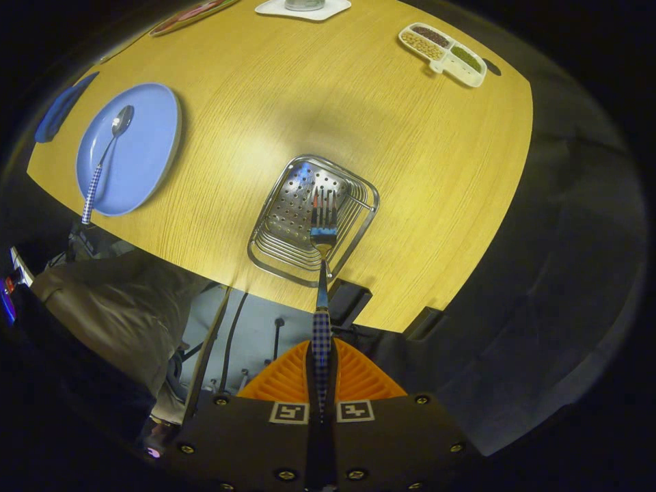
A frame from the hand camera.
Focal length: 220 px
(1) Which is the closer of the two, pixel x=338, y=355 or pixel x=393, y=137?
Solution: Pixel x=338, y=355.
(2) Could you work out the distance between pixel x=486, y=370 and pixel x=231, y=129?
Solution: 837 mm.
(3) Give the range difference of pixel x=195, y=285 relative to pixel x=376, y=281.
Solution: 220 mm.
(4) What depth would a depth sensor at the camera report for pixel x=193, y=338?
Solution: 992 mm.
